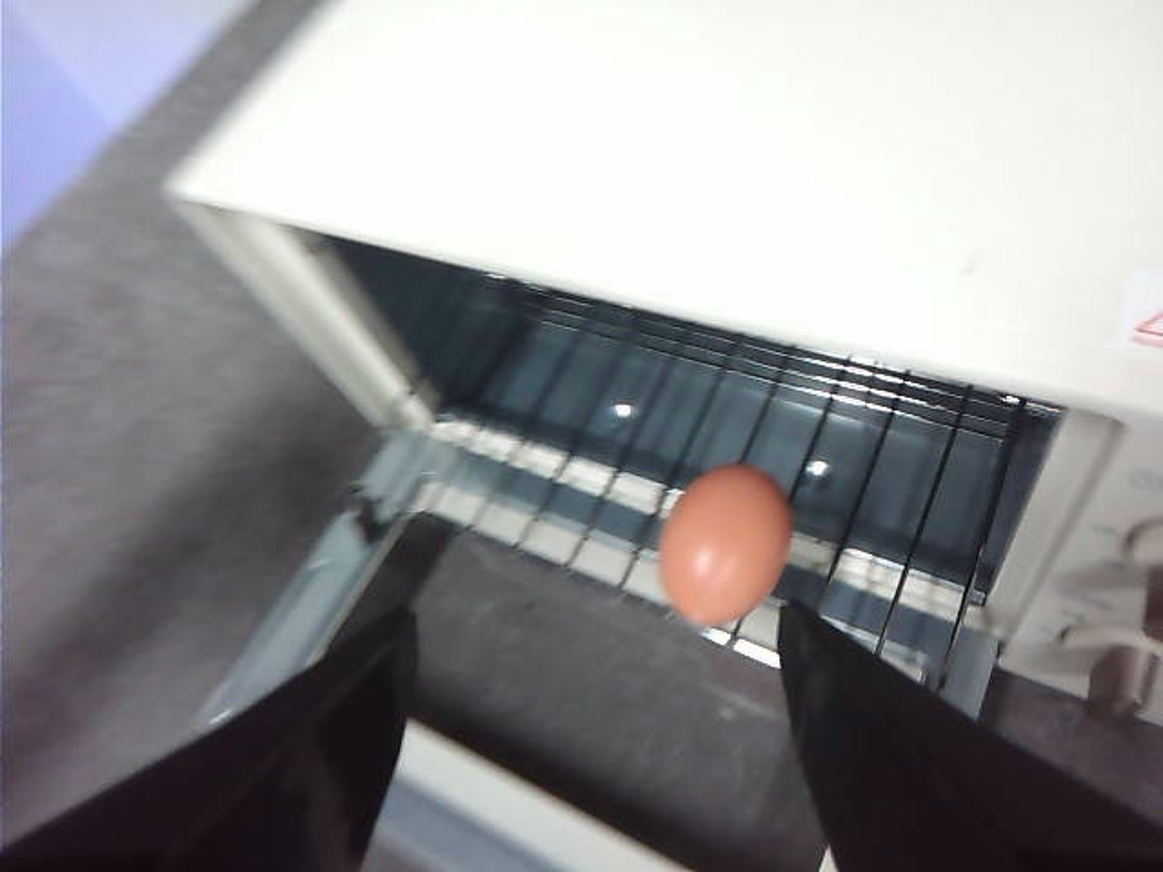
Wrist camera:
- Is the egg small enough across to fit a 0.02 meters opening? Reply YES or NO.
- NO.
